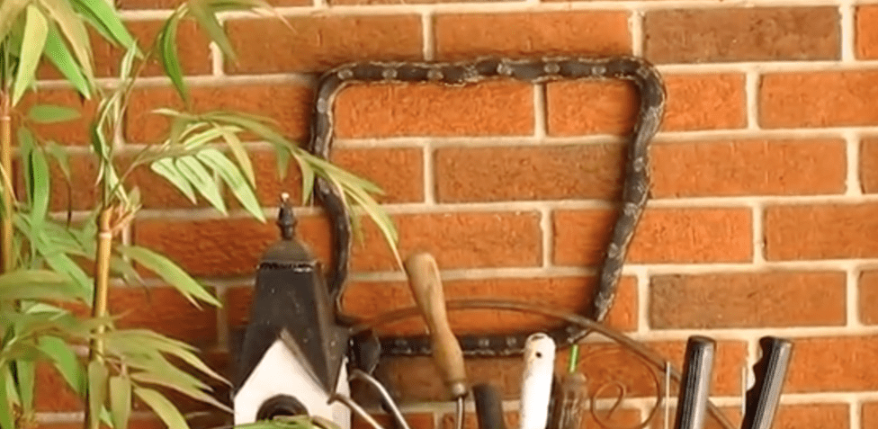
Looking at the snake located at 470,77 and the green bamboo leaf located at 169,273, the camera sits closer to the green bamboo leaf.
